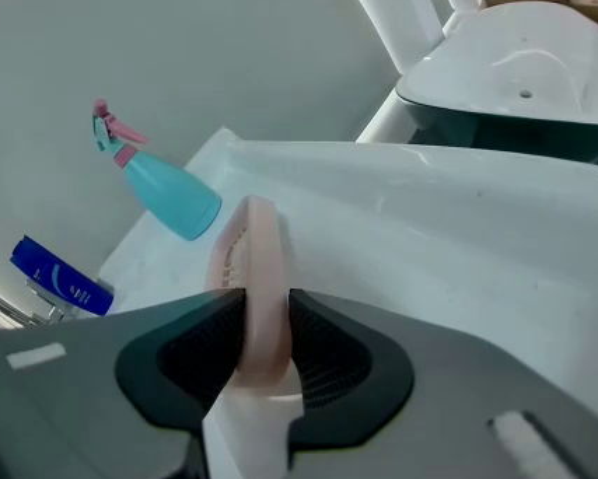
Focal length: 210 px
Can you tell how far point (240, 76) is from the camera, in millimetres? Leave out the unit.

412

How long would a straight line from the spot at (252, 286) to point (198, 142) be, in millimetres? Leave out the unit.

459

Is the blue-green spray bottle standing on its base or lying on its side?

The spray bottle is standing on its base.

I'm trying to figure out if point (198, 142) or point (128, 287) is closer to the camera. Which?

point (128, 287)

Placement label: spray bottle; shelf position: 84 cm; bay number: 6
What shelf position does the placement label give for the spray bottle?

The label gives a shelf position of 84 cm.

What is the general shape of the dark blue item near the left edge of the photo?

Roughly rectangular

Going by depth from the camera, is point (395, 59) the nearer one relative to the spot at (252, 286)?

No

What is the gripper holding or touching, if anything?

A pale pink plastic dish

